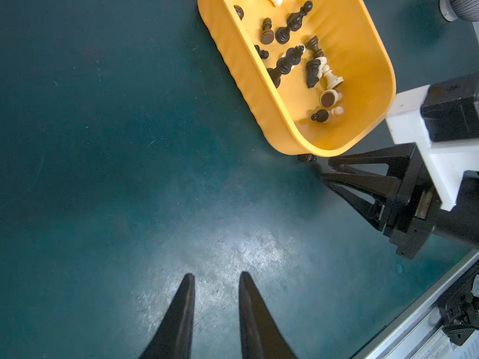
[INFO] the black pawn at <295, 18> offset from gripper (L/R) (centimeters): 9.8 right
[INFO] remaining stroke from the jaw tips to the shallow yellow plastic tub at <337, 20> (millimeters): 238
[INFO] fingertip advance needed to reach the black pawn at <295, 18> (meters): 0.242
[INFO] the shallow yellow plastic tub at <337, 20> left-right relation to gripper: right
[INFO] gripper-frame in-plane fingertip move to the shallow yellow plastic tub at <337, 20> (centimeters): 14.9 right, 13.5 up
